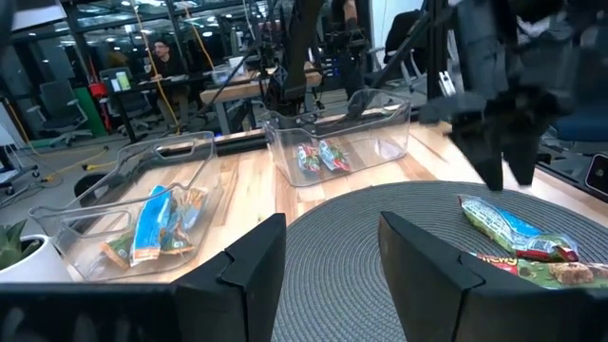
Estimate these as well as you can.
What's the distance from my viewpoint to the spot at pixel (x=23, y=38)?
A. 3.46 metres B. 5.05 metres C. 10.77 metres D. 7.38 metres
Answer: A. 3.46 metres
What's the length of the vector from the spot at pixel (x=23, y=38) to the spot at pixel (x=66, y=155)?
A. 0.85 metres B. 1.39 metres
Answer: B. 1.39 metres
Would the spot at pixel (x=406, y=105) be farther from the viewpoint than the spot at pixel (x=436, y=269)?
A. Yes B. No
Answer: A. Yes
Tell me how far into the scene the spot at pixel (x=151, y=56) sits, measured from the camera.
A. 3.34 metres B. 1.64 metres
Answer: A. 3.34 metres
hey which is further back, the spot at pixel (x=288, y=310) or the spot at pixel (x=140, y=23)
A. the spot at pixel (x=140, y=23) B. the spot at pixel (x=288, y=310)
Answer: A. the spot at pixel (x=140, y=23)
Checking: how far is the spot at pixel (x=66, y=155) from my camera right now?
A. 2.10 metres B. 1.26 metres C. 3.51 metres D. 5.88 metres
Answer: C. 3.51 metres
